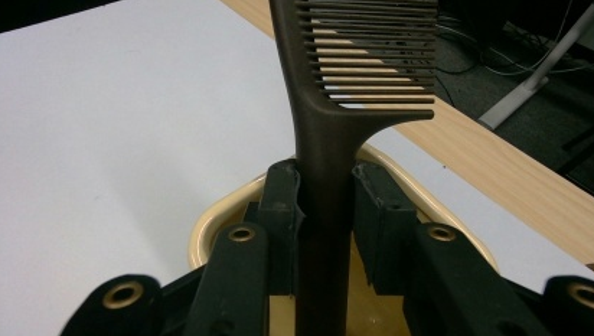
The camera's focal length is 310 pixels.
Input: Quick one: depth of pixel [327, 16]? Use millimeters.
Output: 81 millimeters from the camera.
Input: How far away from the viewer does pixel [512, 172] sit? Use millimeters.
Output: Looks like 287 millimeters.
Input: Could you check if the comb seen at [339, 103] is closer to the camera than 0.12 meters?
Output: Yes.
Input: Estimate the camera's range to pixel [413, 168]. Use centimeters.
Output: Its depth is about 25.9 centimeters.
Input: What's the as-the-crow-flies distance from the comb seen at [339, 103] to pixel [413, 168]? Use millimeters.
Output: That's roughly 199 millimeters.
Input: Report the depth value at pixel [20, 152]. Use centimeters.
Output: The depth is 24.4 centimeters.
